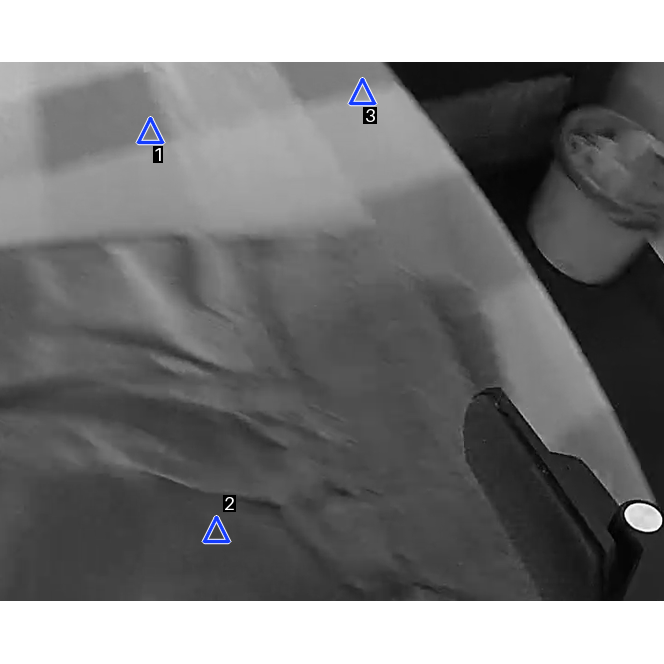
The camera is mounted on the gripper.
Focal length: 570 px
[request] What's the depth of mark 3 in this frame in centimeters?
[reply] about 24.0 centimetres
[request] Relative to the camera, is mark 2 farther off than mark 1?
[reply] nope
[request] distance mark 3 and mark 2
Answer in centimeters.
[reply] about 19.4 centimetres
